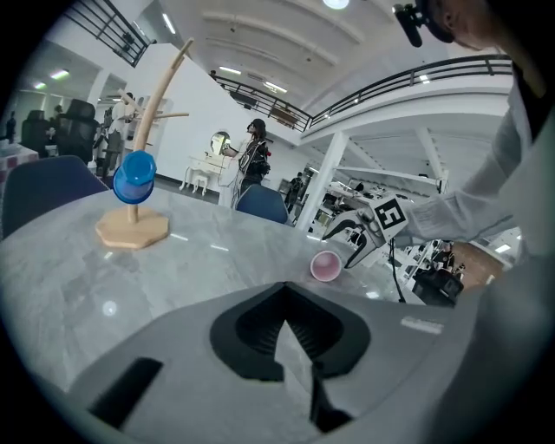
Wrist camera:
Estimate the camera's range to point x=186, y=120.

~2.21 m.

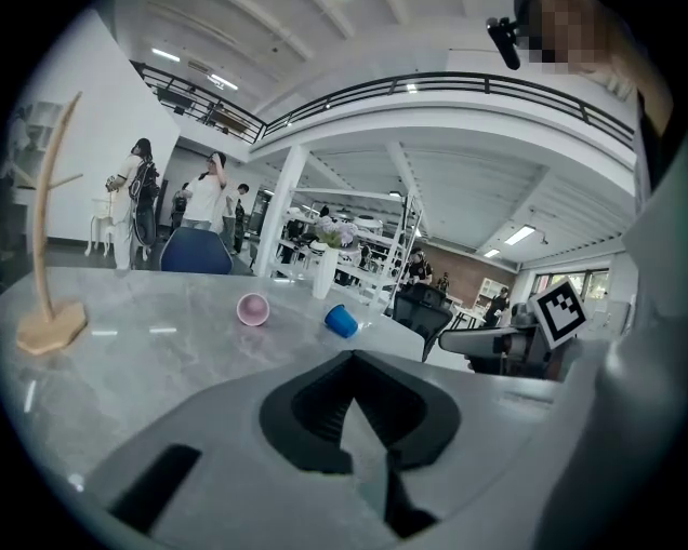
Estimate the camera's range to point x=256, y=346.

~0.29 m.

